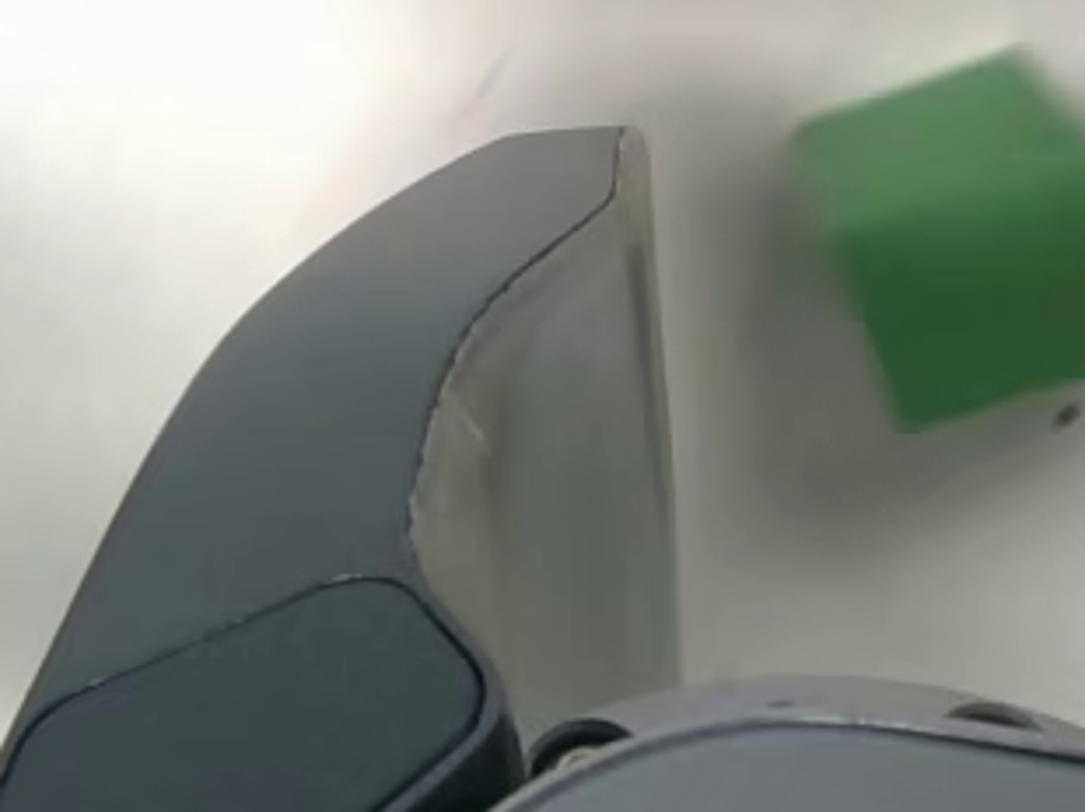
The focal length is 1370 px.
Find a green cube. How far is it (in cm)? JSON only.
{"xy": [957, 187], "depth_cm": 20.4}
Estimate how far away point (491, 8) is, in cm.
22.6
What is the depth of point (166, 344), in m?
0.257
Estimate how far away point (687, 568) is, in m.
0.284
